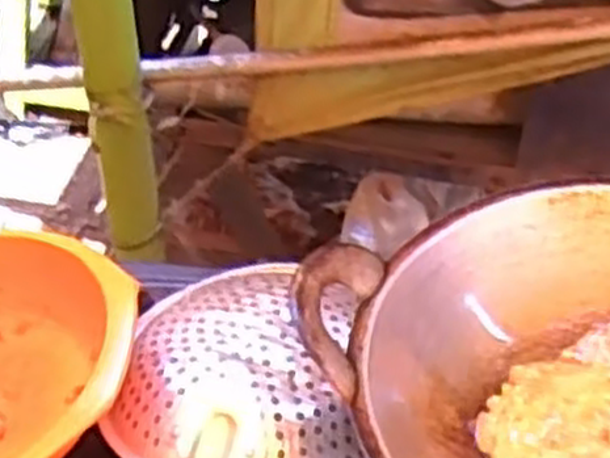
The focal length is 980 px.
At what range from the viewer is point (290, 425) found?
53.2 cm

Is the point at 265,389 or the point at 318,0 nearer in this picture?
the point at 265,389

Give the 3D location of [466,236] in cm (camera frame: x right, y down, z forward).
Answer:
(9.7, 0.5, 58.2)

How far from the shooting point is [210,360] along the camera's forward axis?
55.9 cm

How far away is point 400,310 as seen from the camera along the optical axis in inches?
21.14

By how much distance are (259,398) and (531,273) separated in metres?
0.184

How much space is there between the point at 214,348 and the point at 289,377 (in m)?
0.047

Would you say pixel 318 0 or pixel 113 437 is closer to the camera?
pixel 113 437

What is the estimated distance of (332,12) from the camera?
0.942 m

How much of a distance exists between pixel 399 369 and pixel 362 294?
0.148ft

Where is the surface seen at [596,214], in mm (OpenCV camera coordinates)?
(182, -9, 602)

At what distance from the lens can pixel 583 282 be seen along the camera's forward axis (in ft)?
1.949

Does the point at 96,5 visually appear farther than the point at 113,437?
Yes

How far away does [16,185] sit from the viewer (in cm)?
167.6

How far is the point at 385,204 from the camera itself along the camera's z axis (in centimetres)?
124.8

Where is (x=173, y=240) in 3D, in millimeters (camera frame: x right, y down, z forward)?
(-141, 13, 1077)

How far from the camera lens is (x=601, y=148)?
1.150 meters

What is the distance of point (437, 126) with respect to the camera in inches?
47.69

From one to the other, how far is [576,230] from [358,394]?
7.98 inches

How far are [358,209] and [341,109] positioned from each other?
0.870ft

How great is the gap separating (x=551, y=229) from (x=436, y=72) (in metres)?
0.409
